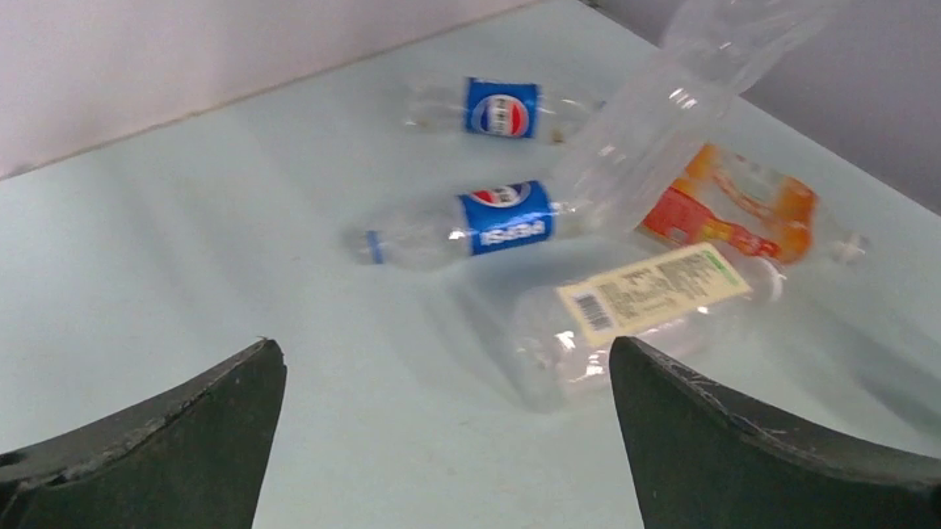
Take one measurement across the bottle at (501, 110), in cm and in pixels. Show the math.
Actual size: about 5.3 cm
Edges: (499, 135), (505, 83)
Size in pixels = sqrt((505 - 499)^2 + (135 - 83)^2) = 52 px
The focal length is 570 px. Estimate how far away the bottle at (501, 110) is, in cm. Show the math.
Distance = focal length * actual size / size in pixels = 570 * 5.3 / 52 = 58.1 cm
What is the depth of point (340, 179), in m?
0.572
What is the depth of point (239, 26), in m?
0.609
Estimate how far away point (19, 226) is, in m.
0.510
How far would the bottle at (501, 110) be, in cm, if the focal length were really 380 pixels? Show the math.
Distance = focal length * actual size / size in pixels = 380 * 5.3 / 52 = 38.7 cm
